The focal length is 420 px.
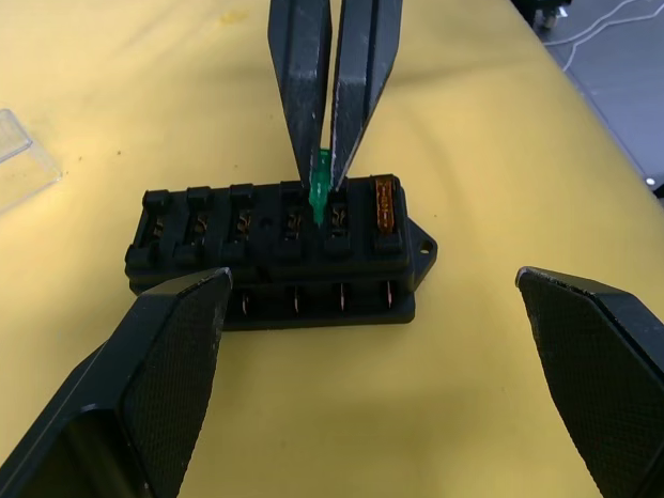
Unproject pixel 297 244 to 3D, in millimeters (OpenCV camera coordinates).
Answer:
(-11, -1, 130)

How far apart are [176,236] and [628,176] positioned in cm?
18.3

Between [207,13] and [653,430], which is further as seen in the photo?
[207,13]

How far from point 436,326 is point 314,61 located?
9.2cm

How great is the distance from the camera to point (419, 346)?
0.457 ft

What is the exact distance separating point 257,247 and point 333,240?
2.5 cm

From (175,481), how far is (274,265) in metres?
0.070

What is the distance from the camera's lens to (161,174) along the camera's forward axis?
194mm

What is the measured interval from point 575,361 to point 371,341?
2.88 inches

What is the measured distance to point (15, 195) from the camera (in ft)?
0.637

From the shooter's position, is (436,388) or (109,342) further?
(436,388)

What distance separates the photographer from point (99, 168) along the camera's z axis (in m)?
0.199

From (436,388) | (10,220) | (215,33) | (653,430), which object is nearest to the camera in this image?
(653,430)

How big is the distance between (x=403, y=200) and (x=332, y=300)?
1.62 inches

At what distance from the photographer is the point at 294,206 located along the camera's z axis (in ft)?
0.468

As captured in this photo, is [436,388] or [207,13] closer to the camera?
[436,388]

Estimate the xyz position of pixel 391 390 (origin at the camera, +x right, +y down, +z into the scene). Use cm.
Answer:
(1.9, 4.5, 13.2)

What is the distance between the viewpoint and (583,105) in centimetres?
20.0

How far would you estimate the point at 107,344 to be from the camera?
2.51 inches

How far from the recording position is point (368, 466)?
120mm

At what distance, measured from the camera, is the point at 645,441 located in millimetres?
61

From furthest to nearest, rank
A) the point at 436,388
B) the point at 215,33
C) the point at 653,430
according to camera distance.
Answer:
the point at 215,33
the point at 436,388
the point at 653,430

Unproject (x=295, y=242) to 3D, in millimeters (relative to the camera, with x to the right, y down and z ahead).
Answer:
(-11, -2, 131)
